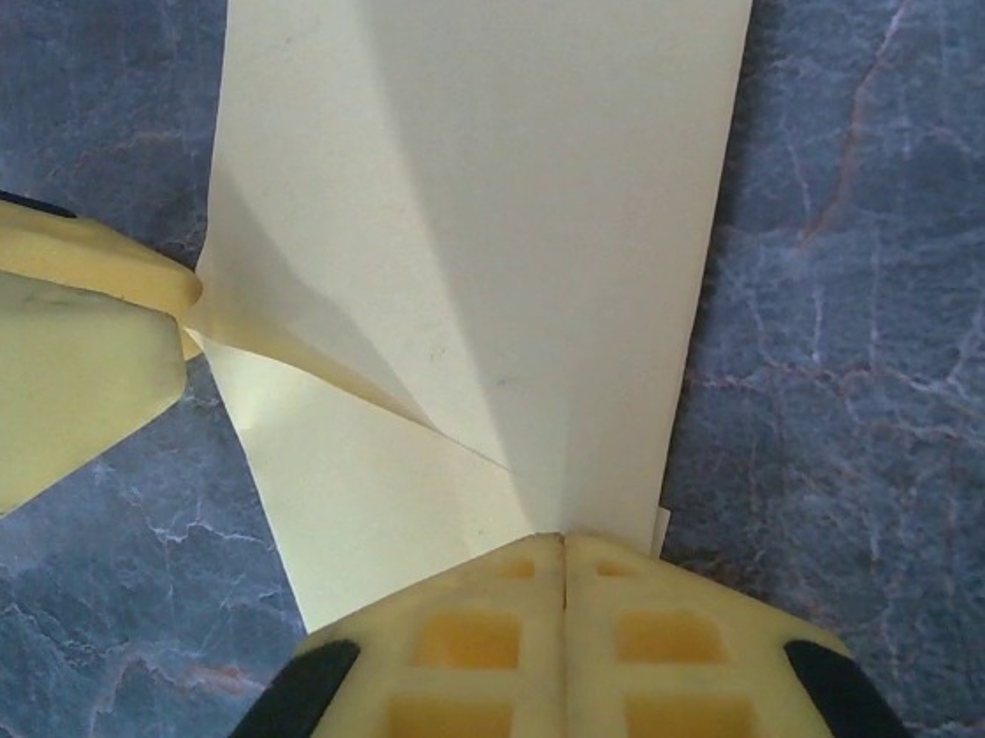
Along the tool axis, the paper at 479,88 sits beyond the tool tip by 31 mm.
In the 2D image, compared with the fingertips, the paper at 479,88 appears higher.
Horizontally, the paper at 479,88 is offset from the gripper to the left.
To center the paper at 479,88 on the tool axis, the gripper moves 13 mm left and 58 mm up.
